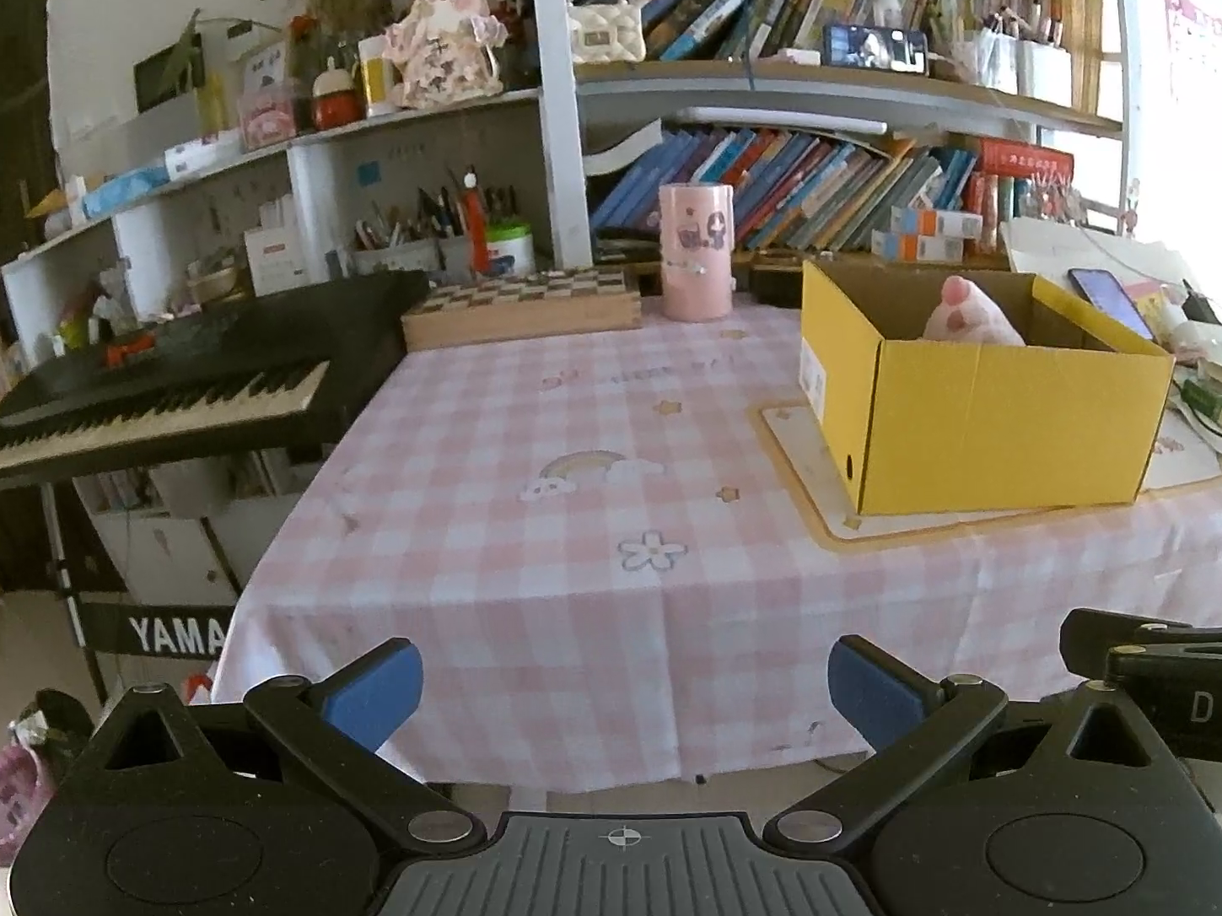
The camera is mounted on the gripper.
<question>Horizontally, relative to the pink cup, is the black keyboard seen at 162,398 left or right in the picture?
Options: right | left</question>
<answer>left</answer>
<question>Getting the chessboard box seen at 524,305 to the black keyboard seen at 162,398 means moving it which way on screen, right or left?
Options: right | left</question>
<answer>left</answer>
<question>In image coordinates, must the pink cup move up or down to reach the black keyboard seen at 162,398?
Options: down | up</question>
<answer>down</answer>
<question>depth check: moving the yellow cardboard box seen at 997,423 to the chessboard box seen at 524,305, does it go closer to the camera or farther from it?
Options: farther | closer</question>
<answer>farther</answer>
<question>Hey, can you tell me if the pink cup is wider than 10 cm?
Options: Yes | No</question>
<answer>No</answer>
